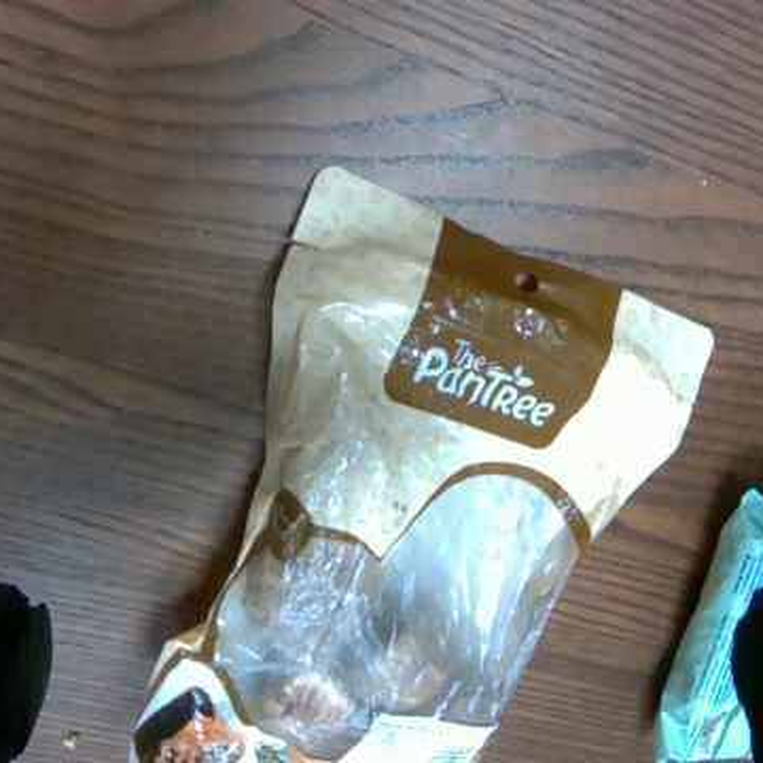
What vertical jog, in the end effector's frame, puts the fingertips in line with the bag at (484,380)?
26 millimetres down
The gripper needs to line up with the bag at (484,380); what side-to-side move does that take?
38 millimetres right
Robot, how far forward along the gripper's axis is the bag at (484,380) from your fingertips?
about 132 millimetres
